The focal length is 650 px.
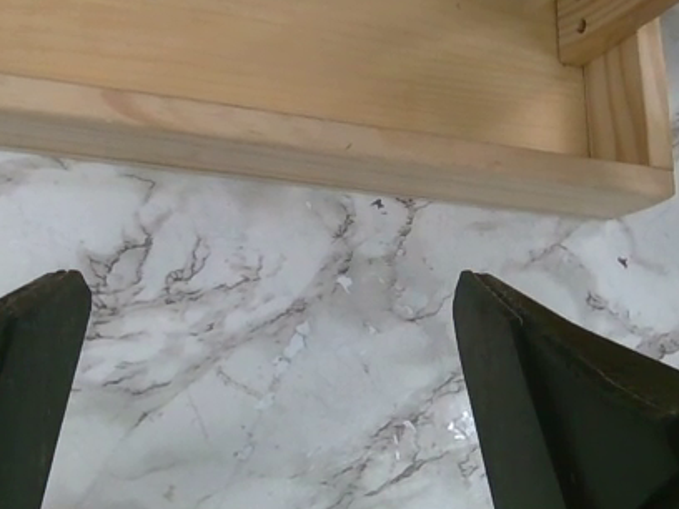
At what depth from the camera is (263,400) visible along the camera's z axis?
0.314 meters

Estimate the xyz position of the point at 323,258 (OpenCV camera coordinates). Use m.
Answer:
(-0.008, 0.002, 0.335)

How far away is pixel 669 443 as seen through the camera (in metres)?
0.069

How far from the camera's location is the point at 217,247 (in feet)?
1.048

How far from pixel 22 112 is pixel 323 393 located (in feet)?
0.614

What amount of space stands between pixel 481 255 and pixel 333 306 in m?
0.090

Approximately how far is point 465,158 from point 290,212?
0.091 m

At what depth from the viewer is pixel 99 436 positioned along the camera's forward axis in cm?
28.8

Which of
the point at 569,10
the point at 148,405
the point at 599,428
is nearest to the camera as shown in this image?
the point at 599,428

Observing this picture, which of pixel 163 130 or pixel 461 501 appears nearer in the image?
pixel 163 130

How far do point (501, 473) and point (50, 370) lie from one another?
0.088 meters

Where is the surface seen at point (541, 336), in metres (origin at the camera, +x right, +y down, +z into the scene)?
(0.031, 0.013, 0.105)

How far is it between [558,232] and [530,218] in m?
0.019

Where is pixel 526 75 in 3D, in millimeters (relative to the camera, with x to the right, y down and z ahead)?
(111, -107, 389)

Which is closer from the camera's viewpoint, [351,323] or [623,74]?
[351,323]

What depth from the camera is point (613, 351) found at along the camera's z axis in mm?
100

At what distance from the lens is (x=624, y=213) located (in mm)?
373

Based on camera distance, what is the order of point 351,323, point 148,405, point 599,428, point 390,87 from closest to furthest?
point 599,428 < point 148,405 < point 351,323 < point 390,87

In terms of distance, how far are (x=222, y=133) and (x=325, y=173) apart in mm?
63

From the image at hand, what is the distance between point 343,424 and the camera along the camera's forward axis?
323 mm

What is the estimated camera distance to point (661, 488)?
0.071 metres

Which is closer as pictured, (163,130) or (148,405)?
(163,130)

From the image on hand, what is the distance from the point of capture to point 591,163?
33.0 centimetres
